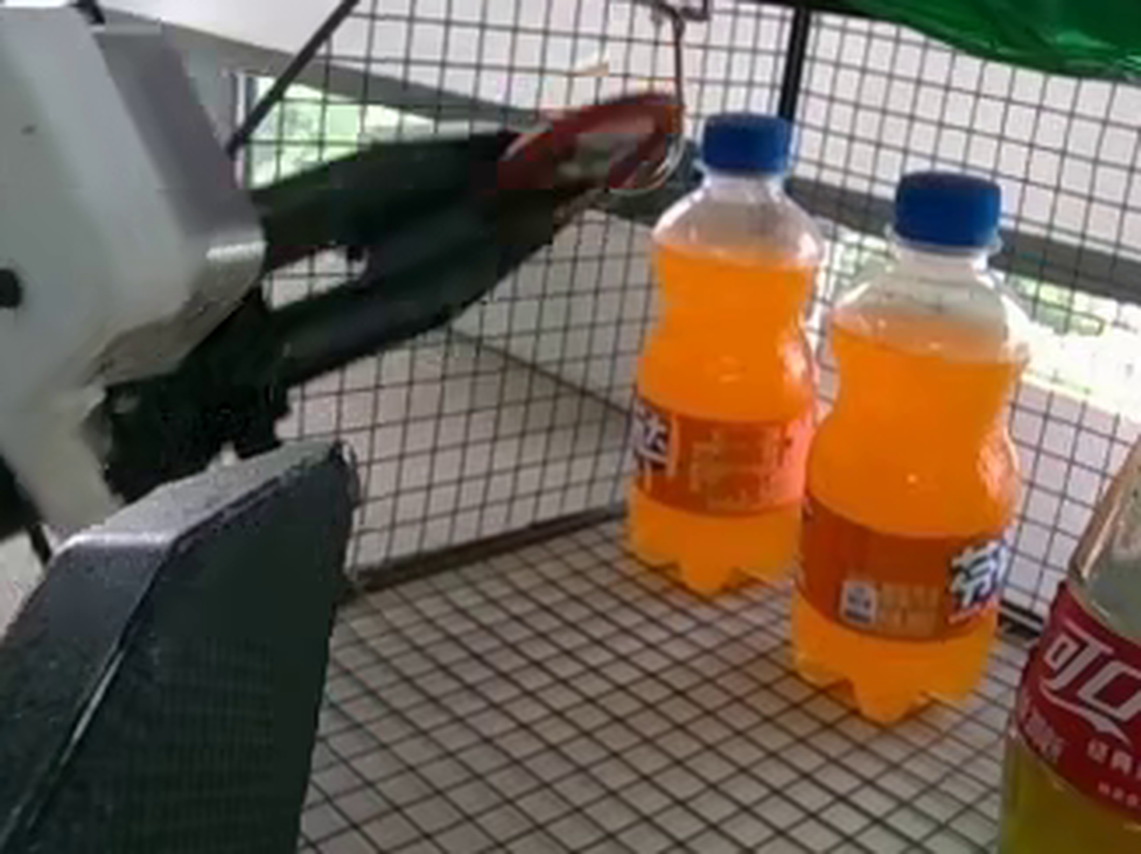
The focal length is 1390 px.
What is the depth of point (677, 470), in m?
0.471
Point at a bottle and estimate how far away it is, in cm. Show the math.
Position in the image: (911, 470)
Endpoints: (886, 723), (948, 173)
Size in the image = √((948 − 886)² + (723 − 173)²) = 553 px
Real size ≈ 16.8 cm
Distance from the camera = focal length × real size / size in the image = 1390 × 16.8 / 553 = 42.2 cm
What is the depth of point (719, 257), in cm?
45.0
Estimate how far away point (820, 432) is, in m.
0.415
